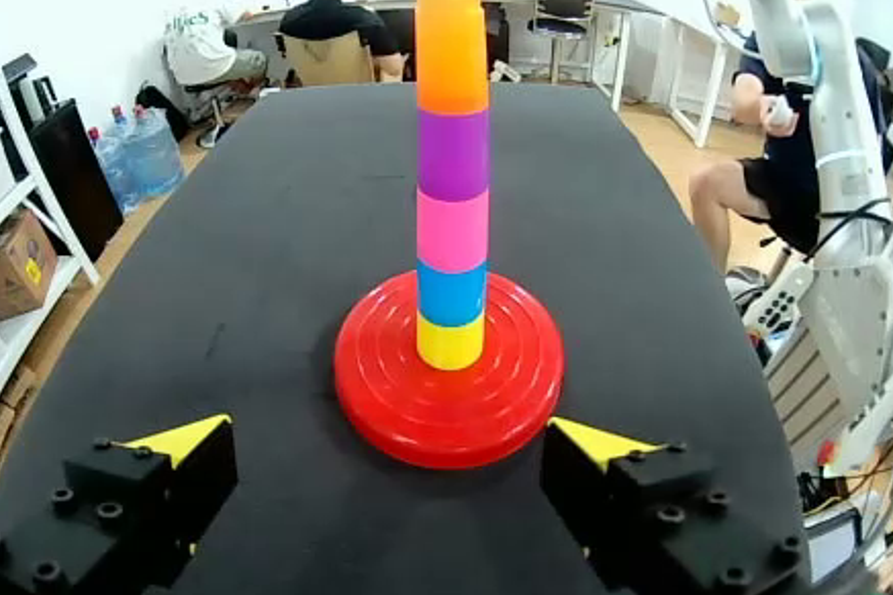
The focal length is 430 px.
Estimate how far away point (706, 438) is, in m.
0.238
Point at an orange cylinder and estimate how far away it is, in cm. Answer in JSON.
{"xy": [452, 23], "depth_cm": 16.0}
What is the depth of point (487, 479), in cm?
24.7
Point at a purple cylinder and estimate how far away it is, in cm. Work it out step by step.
Position in the image: (452, 140)
Opposite edges: (419, 155), (487, 155)
Size in the image = 487 - 419 = 68 px
Real size ≈ 3.2 cm
Distance = focal length * real size / size in the image = 430 * 3.2 / 68 = 20.2 cm
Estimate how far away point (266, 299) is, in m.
0.382
